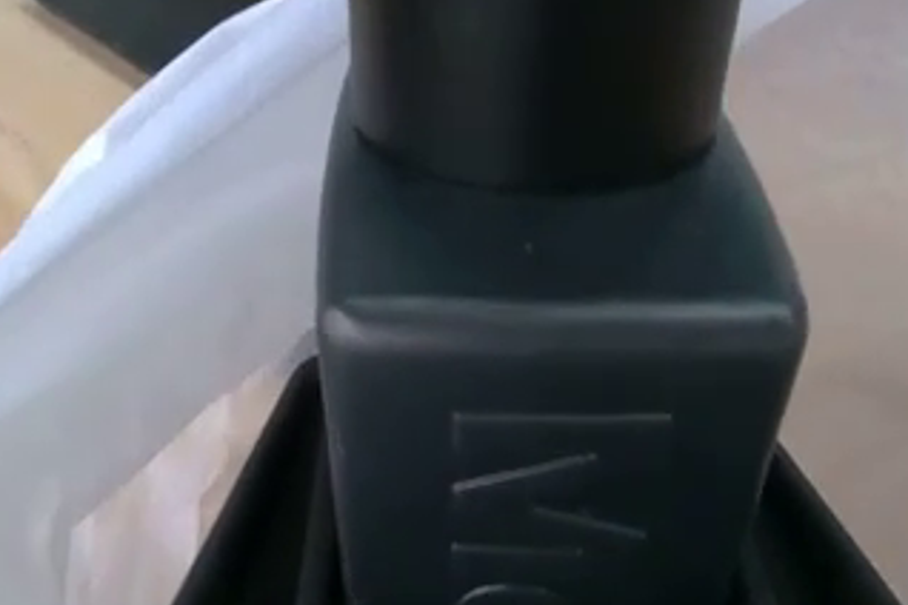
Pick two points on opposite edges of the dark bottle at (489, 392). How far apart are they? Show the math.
Actual span ≈ 3.2 cm
Edge pixels: (326, 392), (786, 392)
Span in pixels = 786 − 326 = 460 px
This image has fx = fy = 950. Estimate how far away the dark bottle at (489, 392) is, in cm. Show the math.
Depth = focal length × actual span / span in pixels = 950 × 3.2 / 460 = 6.6 cm
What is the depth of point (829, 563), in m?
0.089
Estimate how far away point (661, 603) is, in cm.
8.0
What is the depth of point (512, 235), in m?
0.067
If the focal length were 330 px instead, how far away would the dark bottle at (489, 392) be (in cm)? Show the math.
Depth = focal length × actual span / span in pixels = 330 × 3.2 / 460 = 2.3 cm
